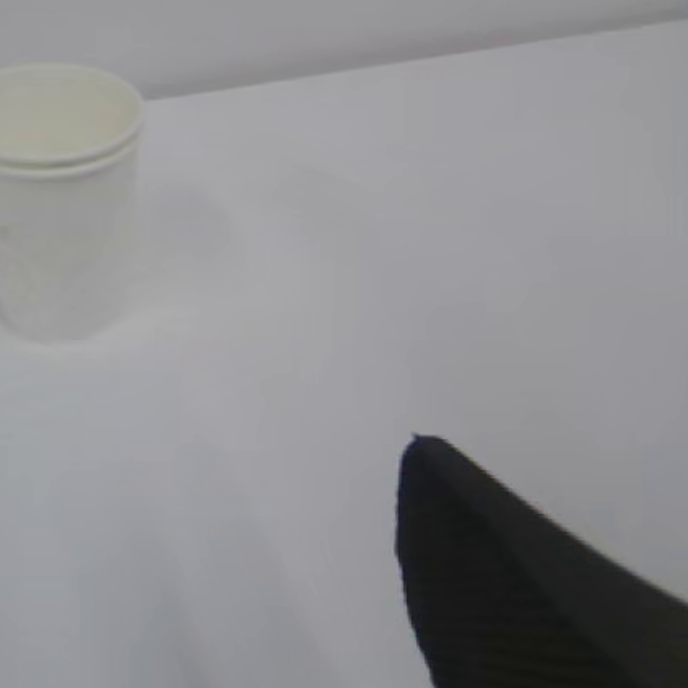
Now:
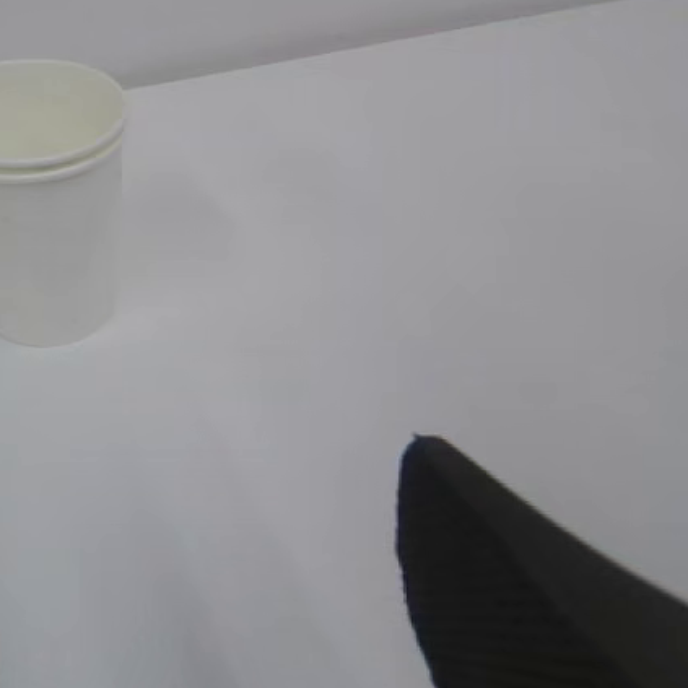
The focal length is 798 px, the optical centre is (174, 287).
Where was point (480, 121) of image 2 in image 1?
[487, 138]
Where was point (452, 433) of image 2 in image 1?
[452, 434]
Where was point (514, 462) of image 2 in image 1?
[511, 462]
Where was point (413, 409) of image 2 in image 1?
[413, 413]
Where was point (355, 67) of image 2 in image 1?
[366, 84]
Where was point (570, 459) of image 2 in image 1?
[565, 461]
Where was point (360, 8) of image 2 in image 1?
[372, 28]
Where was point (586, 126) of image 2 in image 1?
[591, 146]
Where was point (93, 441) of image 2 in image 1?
[102, 431]
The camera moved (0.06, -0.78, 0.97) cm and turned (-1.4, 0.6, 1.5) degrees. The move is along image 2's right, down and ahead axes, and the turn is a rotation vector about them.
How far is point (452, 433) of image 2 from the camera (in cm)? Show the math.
Same point in image 1: (452, 434)
Lens distortion: small
Without the rotation = (452, 434) rotated by (1.4, -0.6, -1.5) degrees = (445, 406)
Shift in y = 406 − 433 = -27 px
Pixels from centre = 406 − 287 = 119 px
Depth = (focal length × move down − pixels from centre × move ahead) ÷ shift = (798 × (-0.78) − 119 × 0.97) ÷ (-27) = (-622.44 − 115.43) ÷ (-27) = -737.87 ÷ (-27) = 27.3 cm
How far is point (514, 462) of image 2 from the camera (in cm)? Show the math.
Same point in image 1: (511, 462)
Lens distortion: small
Without the rotation = (511, 462) rotated by (1.4, -0.6, -1.5) degrees = (504, 432)
Shift in y = 432 − 462 = -30 px
Pixels from centre = 432 − 287 = 145 px
Depth = (focal length × move down − pixels from centre × move ahead) ÷ shift = (798 × (-0.78) − 145 × 0.97) ÷ (-30) = (-622.44 − 140.65) ÷ (-30) = -763.09 ÷ (-30) = 25.4 cm
